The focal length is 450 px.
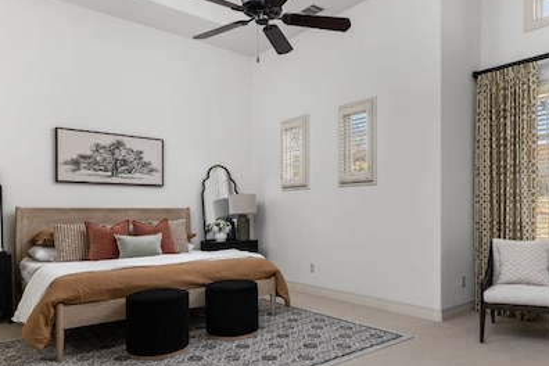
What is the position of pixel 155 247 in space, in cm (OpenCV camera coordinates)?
(-129, 73, 520)

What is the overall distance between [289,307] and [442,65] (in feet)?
10.2

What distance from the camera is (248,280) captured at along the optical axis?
4.39 metres

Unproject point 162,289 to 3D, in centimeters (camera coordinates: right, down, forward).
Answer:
(-94, 91, 397)

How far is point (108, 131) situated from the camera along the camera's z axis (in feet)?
20.1

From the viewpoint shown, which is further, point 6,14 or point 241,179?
point 241,179

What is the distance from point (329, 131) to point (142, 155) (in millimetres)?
2505

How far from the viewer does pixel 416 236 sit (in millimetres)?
4747

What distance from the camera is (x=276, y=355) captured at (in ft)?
11.5

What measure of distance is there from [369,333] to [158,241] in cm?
260

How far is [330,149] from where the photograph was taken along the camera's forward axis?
5952 mm

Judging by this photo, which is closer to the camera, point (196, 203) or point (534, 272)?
point (534, 272)

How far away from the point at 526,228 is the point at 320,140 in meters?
2.84

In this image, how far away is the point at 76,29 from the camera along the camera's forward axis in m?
5.96

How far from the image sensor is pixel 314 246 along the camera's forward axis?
242 inches

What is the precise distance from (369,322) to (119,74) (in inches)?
174

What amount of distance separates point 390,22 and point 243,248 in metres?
3.54

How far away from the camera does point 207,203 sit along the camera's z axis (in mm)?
6783

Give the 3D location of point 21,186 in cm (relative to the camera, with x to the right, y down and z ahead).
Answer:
(-283, 6, 556)

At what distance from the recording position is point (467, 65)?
16.0ft

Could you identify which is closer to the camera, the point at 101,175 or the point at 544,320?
the point at 544,320

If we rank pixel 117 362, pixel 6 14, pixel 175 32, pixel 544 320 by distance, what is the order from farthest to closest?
pixel 175 32
pixel 6 14
pixel 544 320
pixel 117 362

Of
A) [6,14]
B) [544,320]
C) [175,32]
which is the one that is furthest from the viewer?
[175,32]
